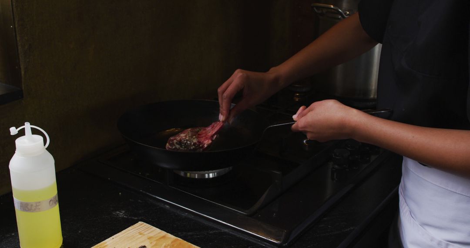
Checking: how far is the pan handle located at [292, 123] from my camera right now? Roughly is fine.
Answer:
131 cm
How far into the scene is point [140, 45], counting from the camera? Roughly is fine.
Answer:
150 cm
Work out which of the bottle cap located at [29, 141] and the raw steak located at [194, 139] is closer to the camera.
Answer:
the bottle cap
